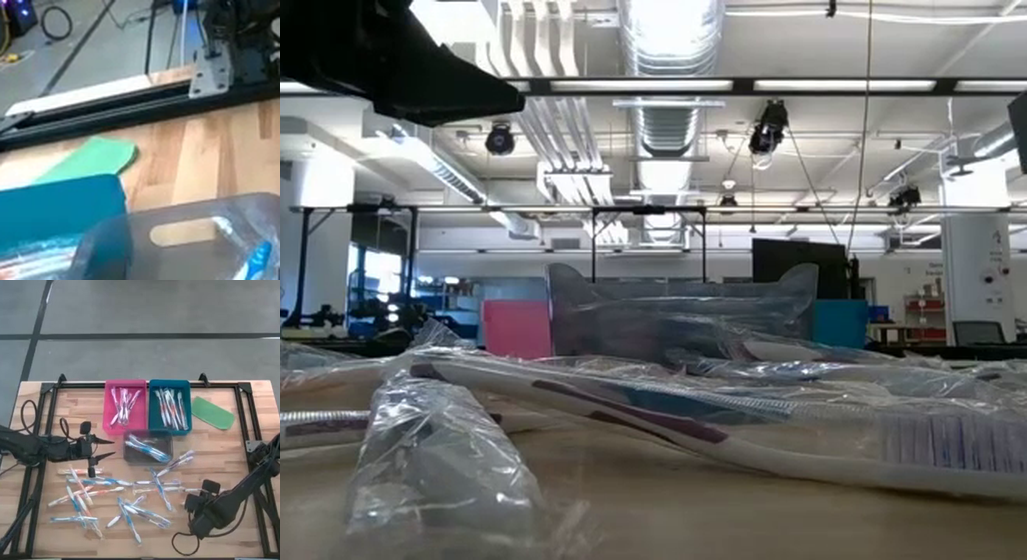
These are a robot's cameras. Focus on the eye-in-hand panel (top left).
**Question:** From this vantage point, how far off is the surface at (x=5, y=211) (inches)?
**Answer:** 19.4in

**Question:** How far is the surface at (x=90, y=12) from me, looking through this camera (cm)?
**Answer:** 511.7cm

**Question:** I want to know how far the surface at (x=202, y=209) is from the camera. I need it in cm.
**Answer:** 35.6cm

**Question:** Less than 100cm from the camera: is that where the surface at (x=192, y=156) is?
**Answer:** yes

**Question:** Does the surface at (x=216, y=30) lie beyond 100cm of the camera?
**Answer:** no

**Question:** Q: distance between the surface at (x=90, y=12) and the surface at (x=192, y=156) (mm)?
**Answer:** 4717mm

